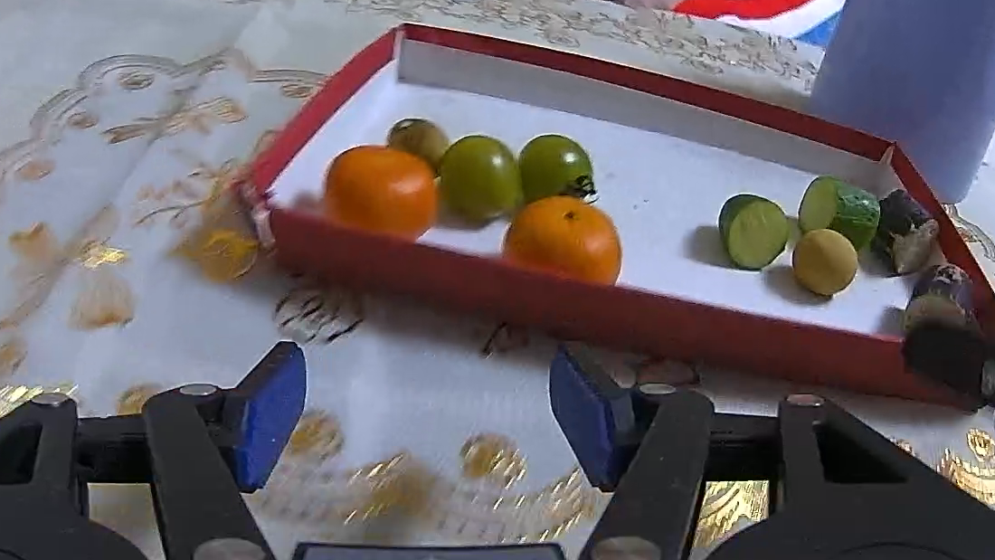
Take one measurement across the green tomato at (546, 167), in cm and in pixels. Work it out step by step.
Actual size ≈ 3.2 cm
Endpoints: (519, 168), (592, 166)
Apparent size = √((592 − 519)² + (168 − 166)²) = 73 px
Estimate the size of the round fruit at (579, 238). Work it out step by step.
Actual size ≈ 4.2 cm
Endpoints: (511, 222), (621, 249)
Apparent size = √((621 − 511)² + (249 − 222)²) = 113 px
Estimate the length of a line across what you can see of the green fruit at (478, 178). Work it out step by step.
Actual size ≈ 3.6 cm
Endpoints: (475, 136), (483, 223)
Apparent size = √((483 − 475)² + (223 − 136)²) = 87 px
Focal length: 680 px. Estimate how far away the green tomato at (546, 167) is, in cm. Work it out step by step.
Depth = focal length × actual size ÷ apparent size = 680 × 3.2 ÷ 73 = 29.8 cm
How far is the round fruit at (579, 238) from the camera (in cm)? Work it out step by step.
Depth = focal length × actual size ÷ apparent size = 680 × 4.2 ÷ 113 = 25.3 cm
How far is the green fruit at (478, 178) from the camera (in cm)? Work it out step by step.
Depth = focal length × actual size ÷ apparent size = 680 × 3.6 ÷ 87 = 28.1 cm
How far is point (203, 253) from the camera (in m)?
0.249
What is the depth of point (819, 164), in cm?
36.3
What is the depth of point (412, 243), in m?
0.222
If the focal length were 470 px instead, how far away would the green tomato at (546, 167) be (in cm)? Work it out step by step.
Depth = focal length × actual size ÷ apparent size = 470 × 3.2 ÷ 73 = 20.6 cm
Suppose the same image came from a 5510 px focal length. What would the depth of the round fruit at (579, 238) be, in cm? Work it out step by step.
Depth = focal length × actual size ÷ apparent size = 5510 × 4.2 ÷ 113 = 204.8 cm
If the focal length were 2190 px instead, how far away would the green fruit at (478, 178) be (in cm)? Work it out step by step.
Depth = focal length × actual size ÷ apparent size = 2190 × 3.6 ÷ 87 = 90.6 cm
